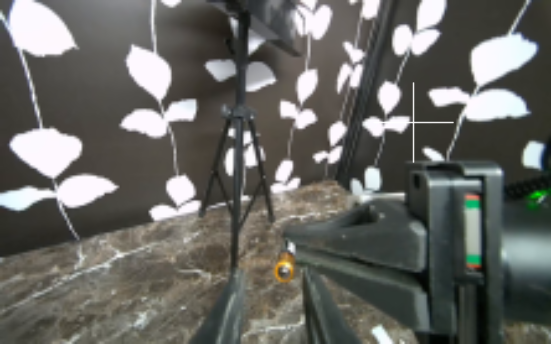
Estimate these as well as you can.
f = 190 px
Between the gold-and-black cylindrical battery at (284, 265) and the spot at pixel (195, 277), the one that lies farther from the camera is the spot at pixel (195, 277).
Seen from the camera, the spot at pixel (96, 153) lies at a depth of 42.5 cm.
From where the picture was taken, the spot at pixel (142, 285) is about 37.4 cm away.
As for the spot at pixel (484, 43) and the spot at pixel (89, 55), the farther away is the spot at pixel (484, 43).
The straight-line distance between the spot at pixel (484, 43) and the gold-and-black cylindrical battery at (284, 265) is 71.8 cm.
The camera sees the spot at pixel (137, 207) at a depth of 51.2 cm.
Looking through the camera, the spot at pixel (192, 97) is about 48.1 cm away.
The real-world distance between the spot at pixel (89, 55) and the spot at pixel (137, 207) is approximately 33.2 cm.
